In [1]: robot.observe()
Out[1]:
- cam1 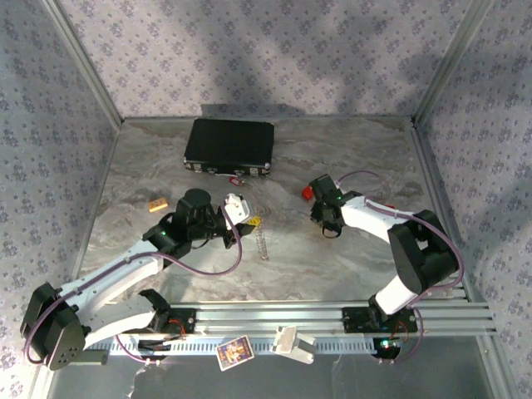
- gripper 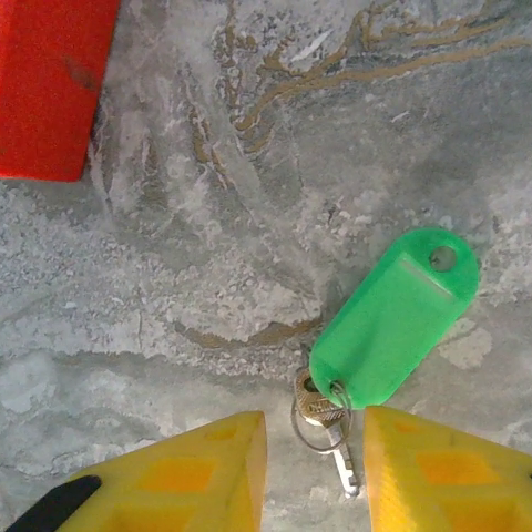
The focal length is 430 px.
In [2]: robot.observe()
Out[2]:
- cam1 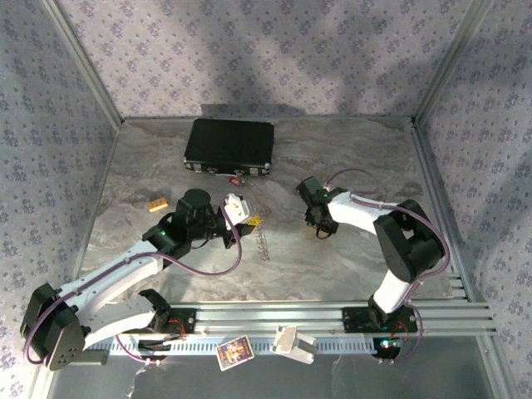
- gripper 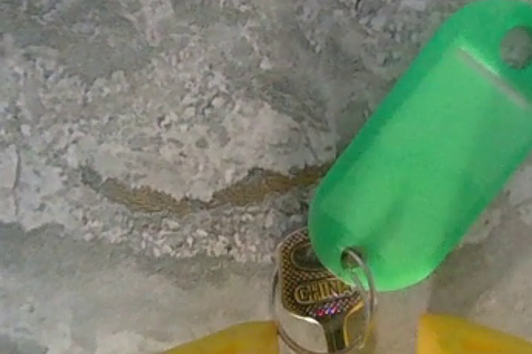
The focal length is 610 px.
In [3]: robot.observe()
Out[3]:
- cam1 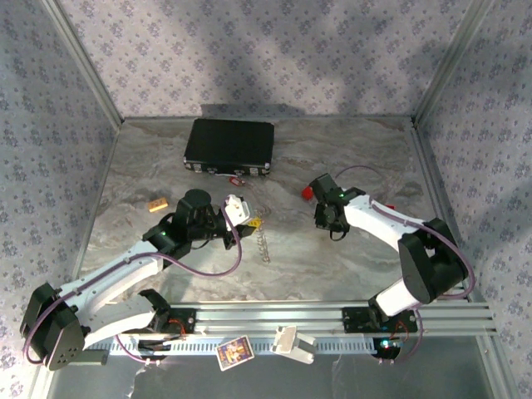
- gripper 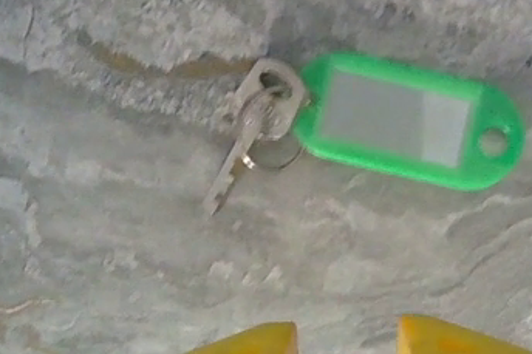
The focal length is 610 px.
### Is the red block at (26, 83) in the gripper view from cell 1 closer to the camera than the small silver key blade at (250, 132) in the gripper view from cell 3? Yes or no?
yes

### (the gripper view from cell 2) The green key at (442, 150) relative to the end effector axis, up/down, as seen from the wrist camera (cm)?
up 3.0

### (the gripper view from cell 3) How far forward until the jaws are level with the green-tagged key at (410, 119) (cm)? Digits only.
4.4

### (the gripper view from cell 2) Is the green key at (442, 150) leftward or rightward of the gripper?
right

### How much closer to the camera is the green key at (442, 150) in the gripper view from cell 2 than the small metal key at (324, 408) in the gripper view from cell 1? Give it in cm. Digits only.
2.1

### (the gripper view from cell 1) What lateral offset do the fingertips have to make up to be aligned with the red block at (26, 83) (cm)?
left 6.1

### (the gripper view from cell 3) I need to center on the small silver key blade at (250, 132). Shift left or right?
left

